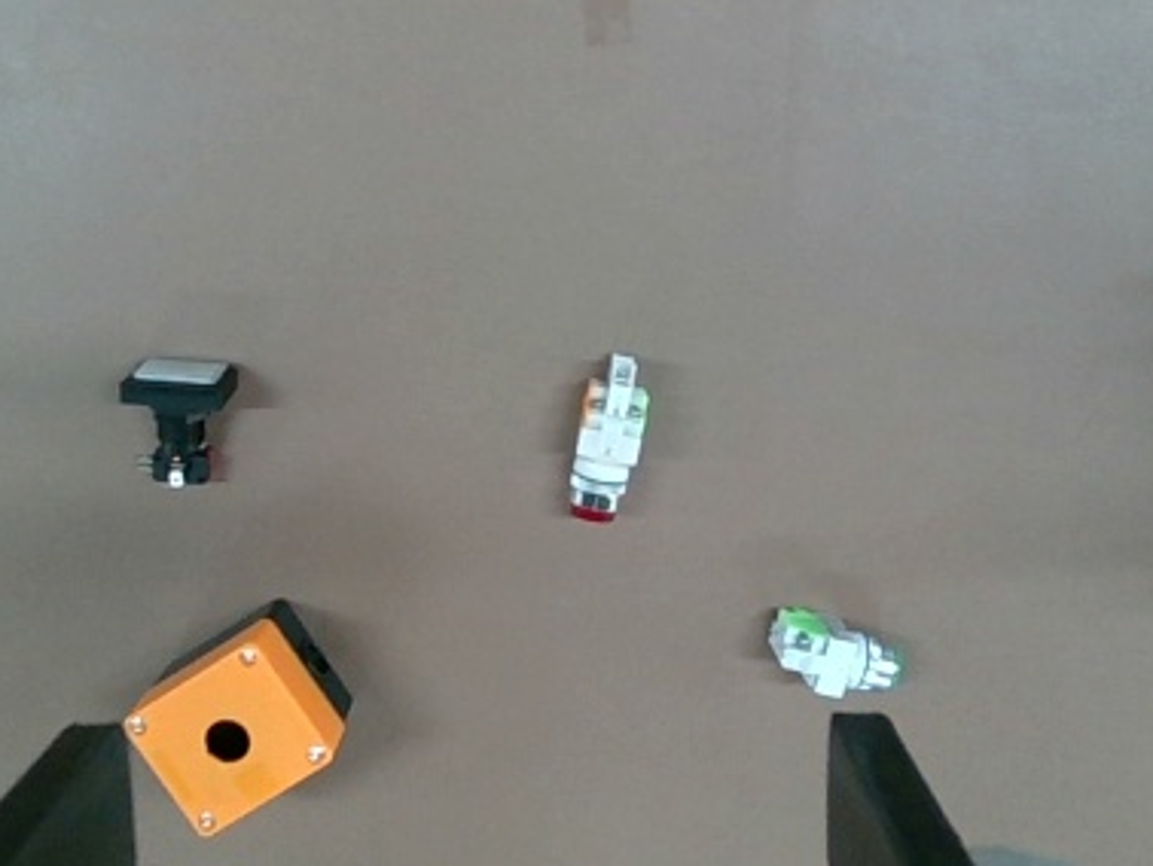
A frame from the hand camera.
Q1. Would the orange box go between two walls 20 cm apart? Write 1 for yes and 0 for no.
A1. 1

